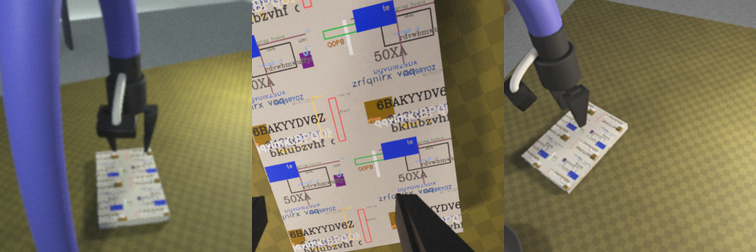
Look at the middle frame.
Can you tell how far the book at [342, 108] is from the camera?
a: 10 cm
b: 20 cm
b
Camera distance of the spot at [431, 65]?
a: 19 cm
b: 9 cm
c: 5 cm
a
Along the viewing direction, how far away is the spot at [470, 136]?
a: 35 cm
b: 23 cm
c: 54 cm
b
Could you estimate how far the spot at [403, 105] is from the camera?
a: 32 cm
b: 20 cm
b
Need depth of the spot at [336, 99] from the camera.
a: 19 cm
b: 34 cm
a
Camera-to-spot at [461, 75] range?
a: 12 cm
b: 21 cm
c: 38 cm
b
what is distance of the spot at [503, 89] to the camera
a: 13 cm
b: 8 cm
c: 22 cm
c
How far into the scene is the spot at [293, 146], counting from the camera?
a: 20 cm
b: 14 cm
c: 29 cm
a
